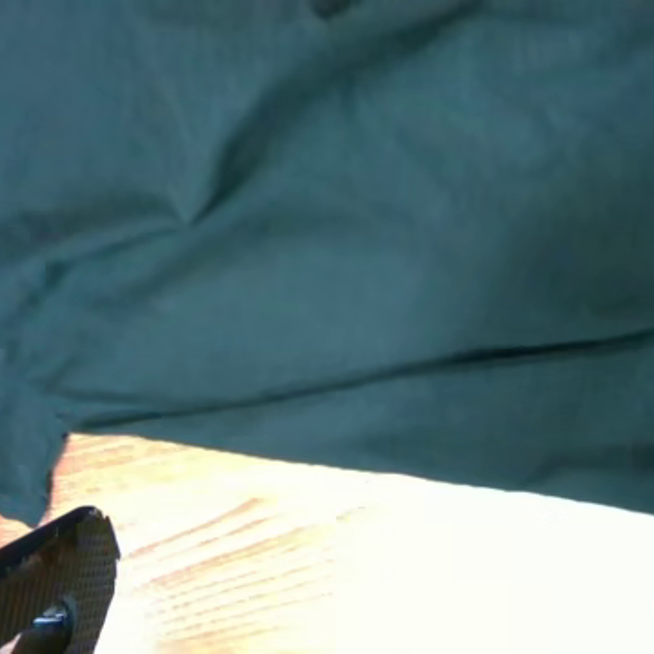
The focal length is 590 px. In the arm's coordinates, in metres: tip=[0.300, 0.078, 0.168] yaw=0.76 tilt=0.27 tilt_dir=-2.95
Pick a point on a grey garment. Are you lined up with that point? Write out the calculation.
Grey garment: pixel (522, 244)
Spot straight below the gripper: (483, 294)
Gap right in the picture: about 0.015 m
Gap up in the picture: about 0.023 m
Picture right, in the arm's axes = (cos(yaw), sin(yaw)) = (cos(0.76), sin(0.76)) = (0.725, 0.689)
Picture up, in the arm's axes = (-sin(yaw), cos(yaw)) = (-0.689, 0.725)
Move = gap right * picture right + gap up * picture up = 0.015 * (0.725, 0.689) + 0.023 * (-0.689, 0.725) = (-0.005, 0.027) m
Target = tip + move = (0.300, 0.078) + (-0.005, 0.027) = (0.295, 0.105) m
Distance to move = sqrt((-0.005)^2 + 0.027^2) = 0.027 m
Lined up (within 0.02 m)? 0.027 >= 0.02, so no
